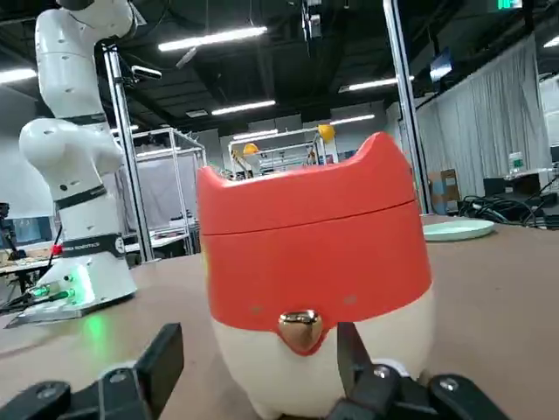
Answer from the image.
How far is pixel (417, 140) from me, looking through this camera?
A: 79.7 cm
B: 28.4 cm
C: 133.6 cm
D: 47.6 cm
C
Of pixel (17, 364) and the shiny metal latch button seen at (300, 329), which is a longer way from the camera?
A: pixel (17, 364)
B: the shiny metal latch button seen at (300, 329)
A
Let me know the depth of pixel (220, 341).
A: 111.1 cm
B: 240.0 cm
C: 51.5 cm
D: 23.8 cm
D
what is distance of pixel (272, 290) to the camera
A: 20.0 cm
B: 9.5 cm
A
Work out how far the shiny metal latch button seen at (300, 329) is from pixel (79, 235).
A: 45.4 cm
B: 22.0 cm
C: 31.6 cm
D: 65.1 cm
D
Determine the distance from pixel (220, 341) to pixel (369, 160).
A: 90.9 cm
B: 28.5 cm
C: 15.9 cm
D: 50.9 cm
C
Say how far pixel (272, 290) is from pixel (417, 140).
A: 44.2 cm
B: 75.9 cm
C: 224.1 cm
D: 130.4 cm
D
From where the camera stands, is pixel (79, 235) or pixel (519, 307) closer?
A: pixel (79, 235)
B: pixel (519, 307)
B
